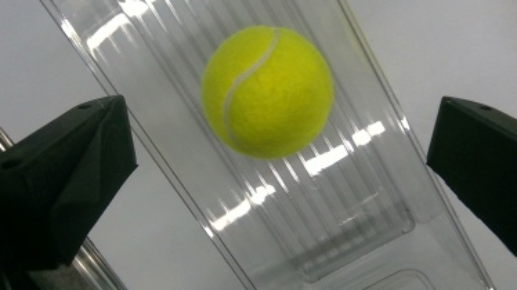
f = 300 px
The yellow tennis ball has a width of 6.1 cm.
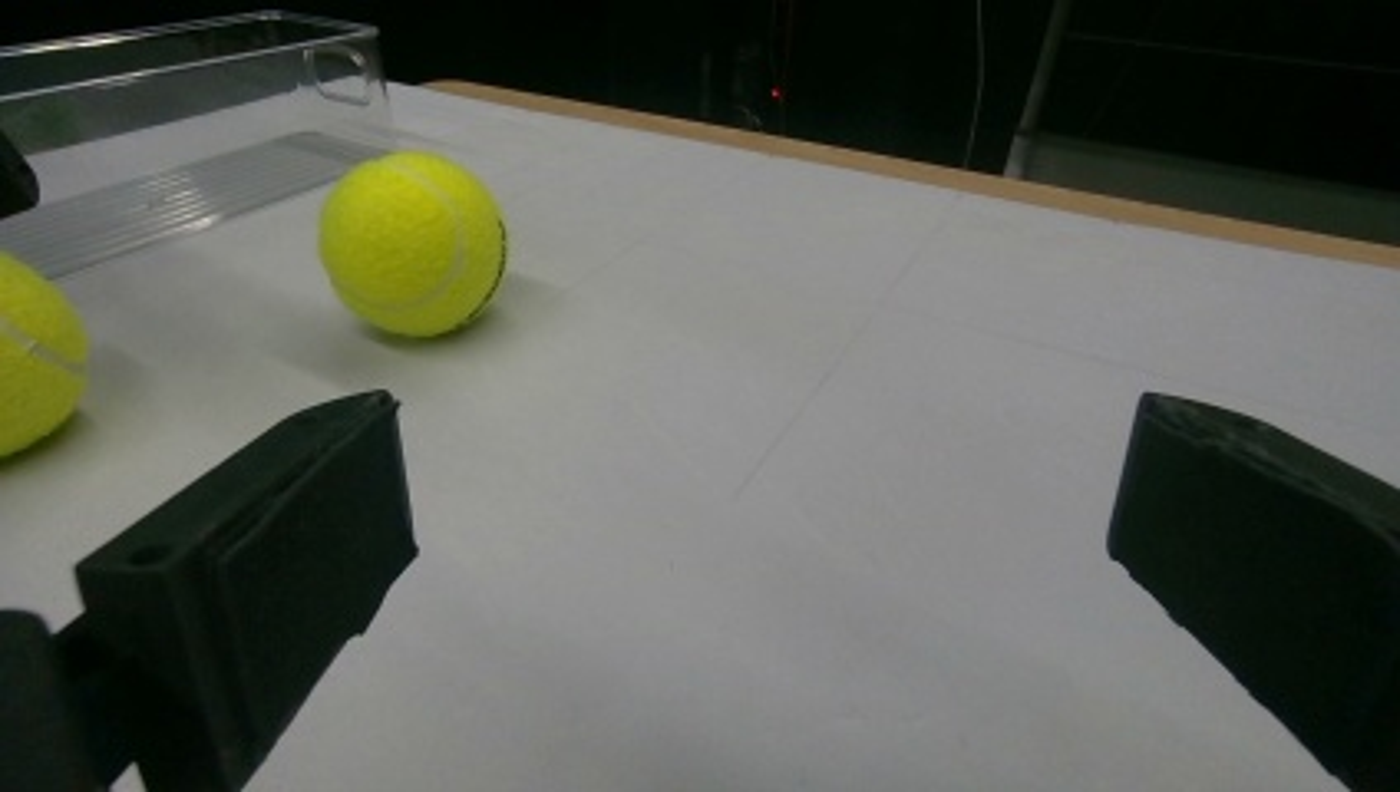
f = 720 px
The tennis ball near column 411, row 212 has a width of 6.0 cm.
